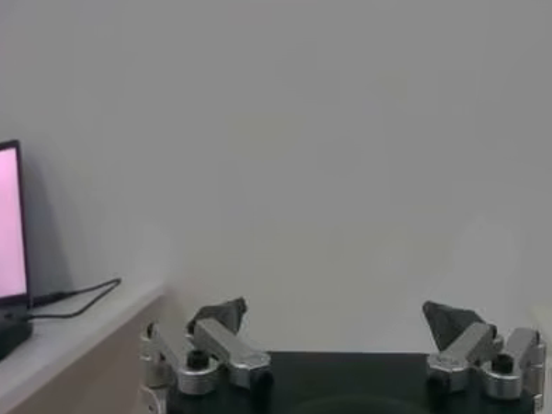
The estimated depth of pixel (540, 103) from the camera is 57.1 cm.
In camera coordinates, pixel (268, 70) has a depth of 64.4 cm.
From the viewpoint of this photo, pixel (510, 323) is 62.3 cm away.
